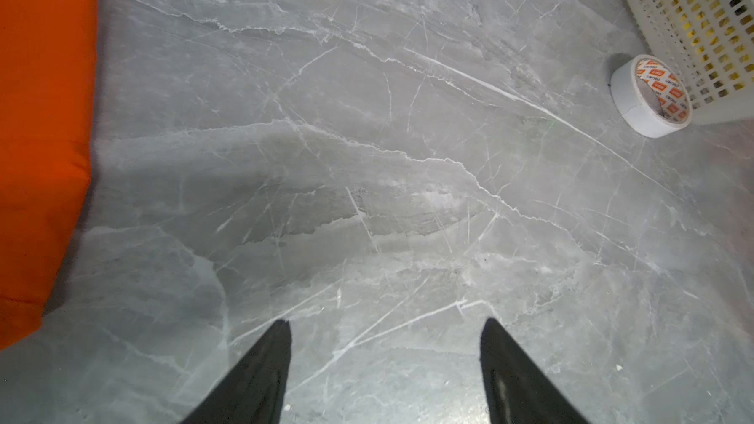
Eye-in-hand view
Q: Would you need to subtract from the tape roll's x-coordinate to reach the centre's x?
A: yes
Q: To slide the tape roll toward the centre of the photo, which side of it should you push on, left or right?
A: right
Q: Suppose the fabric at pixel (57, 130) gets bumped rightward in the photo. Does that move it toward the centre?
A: yes
